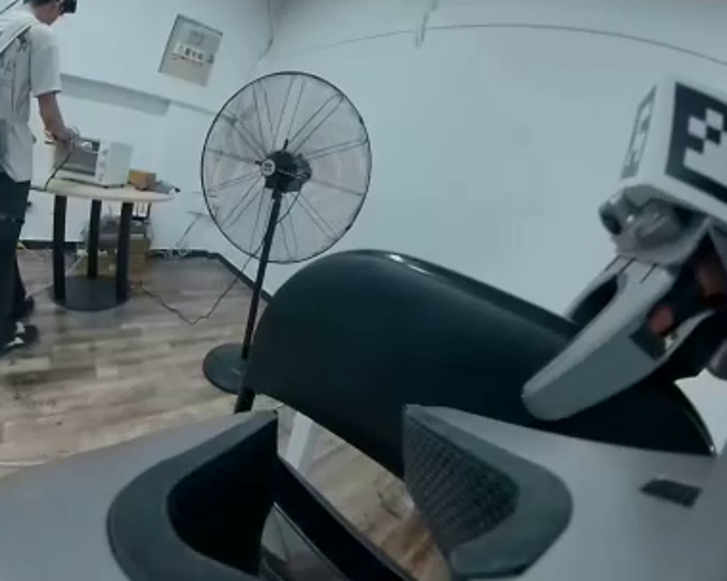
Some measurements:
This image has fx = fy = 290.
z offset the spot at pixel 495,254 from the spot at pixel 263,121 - 0.29 m
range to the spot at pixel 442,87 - 1.39 m
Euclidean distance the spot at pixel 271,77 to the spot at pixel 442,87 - 0.97 m
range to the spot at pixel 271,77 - 0.96 m
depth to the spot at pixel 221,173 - 1.11 m
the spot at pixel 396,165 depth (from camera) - 1.61 m
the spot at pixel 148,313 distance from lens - 1.60 m
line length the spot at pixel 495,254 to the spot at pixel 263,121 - 1.20 m
